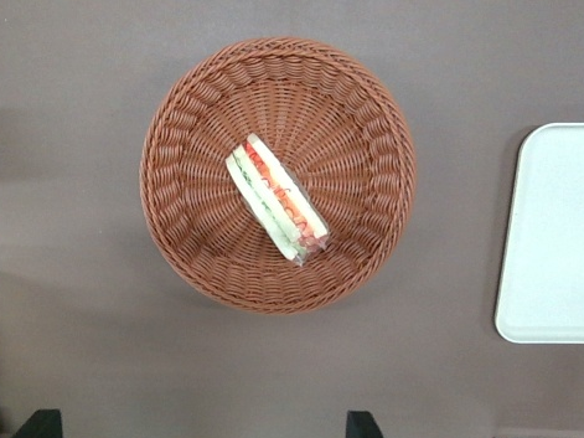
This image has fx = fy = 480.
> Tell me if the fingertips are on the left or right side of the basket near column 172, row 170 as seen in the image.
Right
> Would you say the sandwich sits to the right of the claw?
Yes
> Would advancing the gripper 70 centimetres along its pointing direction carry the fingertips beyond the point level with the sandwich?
Yes
